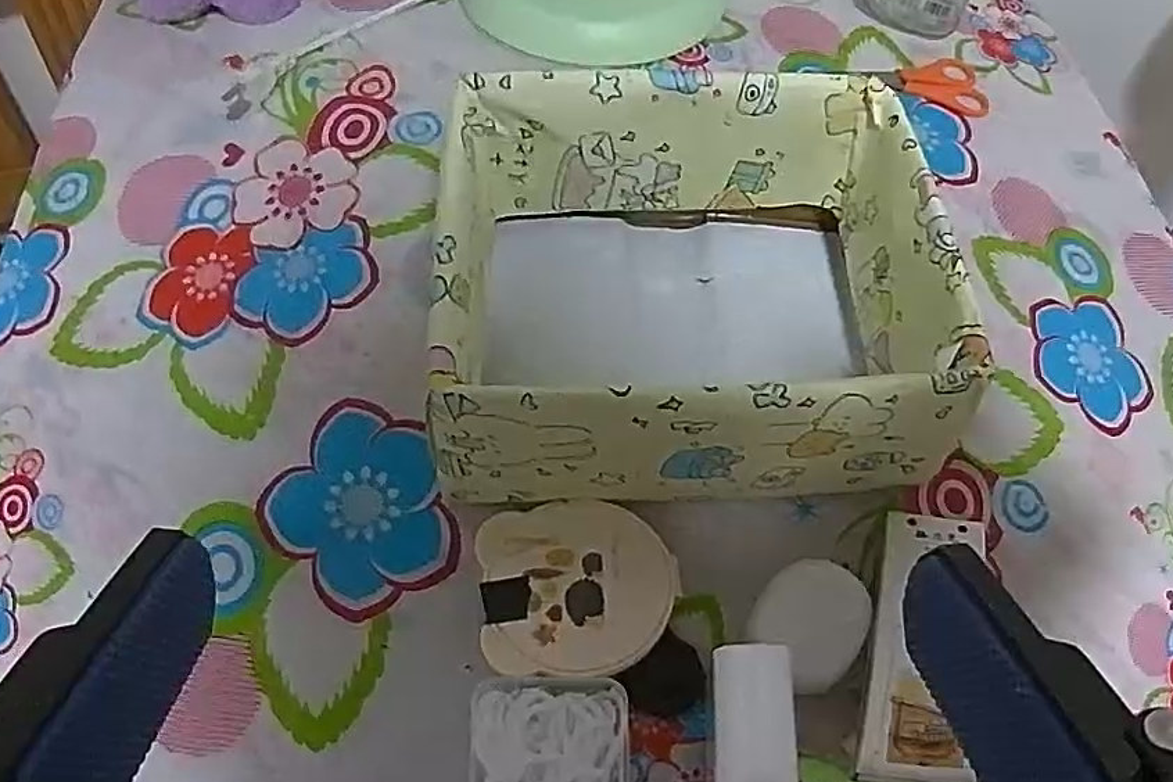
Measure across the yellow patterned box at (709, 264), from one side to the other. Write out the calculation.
True span ≈ 17.5 cm
Edges: (709, 86), (709, 495)
Span in the image = 495 - 86 = 409 px
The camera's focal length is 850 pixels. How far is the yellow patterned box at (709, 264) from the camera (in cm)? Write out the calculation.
Distance from the camera = focal length * true span / span in the image = 850 * 17.5 / 409 = 36.4 cm
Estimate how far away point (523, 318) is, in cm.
39.3
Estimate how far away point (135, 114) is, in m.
0.477
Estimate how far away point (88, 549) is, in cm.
32.5
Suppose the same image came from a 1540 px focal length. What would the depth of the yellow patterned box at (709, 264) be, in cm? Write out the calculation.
Distance from the camera = focal length * true span / span in the image = 1540 * 17.5 / 409 = 65.9 cm
